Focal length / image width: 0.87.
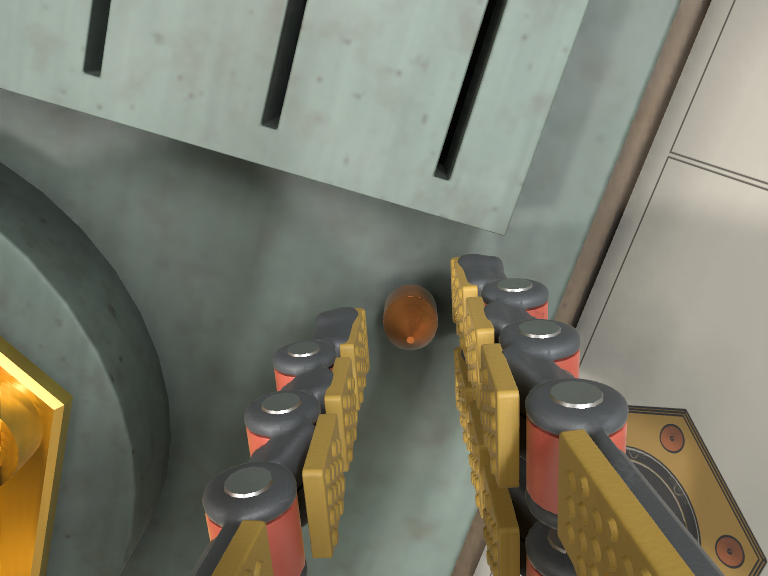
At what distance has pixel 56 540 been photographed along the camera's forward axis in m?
0.205

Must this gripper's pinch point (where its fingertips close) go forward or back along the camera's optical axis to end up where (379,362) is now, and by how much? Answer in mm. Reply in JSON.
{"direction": "forward", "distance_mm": 48}

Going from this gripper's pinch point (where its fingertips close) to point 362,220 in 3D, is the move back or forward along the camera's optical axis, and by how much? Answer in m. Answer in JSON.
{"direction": "forward", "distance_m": 0.033}

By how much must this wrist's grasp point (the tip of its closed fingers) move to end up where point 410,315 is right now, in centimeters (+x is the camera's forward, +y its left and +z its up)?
(2.0, -0.1, 1.2)

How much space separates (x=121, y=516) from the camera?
0.201 m

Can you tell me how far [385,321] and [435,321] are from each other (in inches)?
0.56

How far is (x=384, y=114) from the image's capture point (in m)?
0.162

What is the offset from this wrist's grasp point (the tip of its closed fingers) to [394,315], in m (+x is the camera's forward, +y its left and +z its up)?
(0.022, 0.004, 0.012)

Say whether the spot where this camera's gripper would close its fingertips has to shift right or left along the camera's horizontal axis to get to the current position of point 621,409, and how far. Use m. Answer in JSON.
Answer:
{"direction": "right", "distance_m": 0.028}

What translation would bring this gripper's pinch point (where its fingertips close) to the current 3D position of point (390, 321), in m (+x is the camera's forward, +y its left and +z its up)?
(0.023, 0.005, 0.010)

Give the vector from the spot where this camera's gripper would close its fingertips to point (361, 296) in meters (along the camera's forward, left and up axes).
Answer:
(0.041, 0.014, 0.017)

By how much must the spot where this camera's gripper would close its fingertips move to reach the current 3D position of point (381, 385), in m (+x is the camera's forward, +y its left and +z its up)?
(0.050, 0.007, -0.012)

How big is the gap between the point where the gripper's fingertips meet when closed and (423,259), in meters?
0.046

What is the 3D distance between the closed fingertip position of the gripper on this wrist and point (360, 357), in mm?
14

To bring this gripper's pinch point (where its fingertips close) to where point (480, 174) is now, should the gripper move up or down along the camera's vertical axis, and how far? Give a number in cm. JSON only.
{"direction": "up", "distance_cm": 4.7}

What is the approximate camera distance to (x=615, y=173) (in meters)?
0.205

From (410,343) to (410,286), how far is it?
0.078ft

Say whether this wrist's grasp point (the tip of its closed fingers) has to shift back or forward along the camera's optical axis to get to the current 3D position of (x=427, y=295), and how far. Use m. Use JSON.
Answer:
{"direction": "forward", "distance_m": 0.031}

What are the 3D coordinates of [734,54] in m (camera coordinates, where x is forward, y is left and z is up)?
(0.177, -0.092, 0.062)

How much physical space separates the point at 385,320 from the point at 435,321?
14mm
